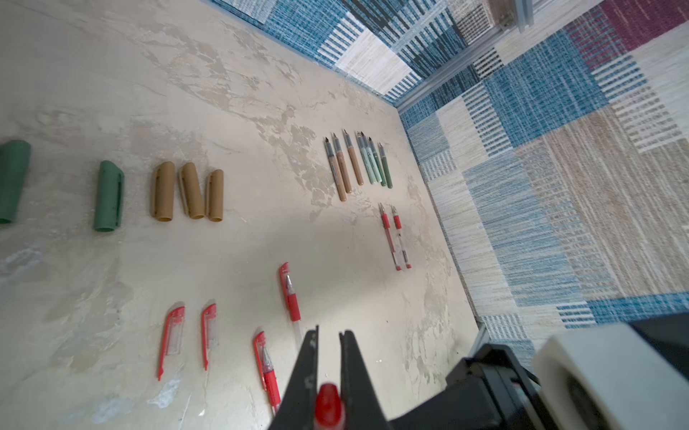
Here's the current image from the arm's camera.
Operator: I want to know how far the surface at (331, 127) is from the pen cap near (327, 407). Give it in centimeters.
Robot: 48.5 centimeters
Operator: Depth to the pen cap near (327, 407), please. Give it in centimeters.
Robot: 7.1 centimeters
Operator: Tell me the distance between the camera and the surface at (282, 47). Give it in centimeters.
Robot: 47.8 centimeters
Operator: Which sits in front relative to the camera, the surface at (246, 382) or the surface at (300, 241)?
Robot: the surface at (246, 382)
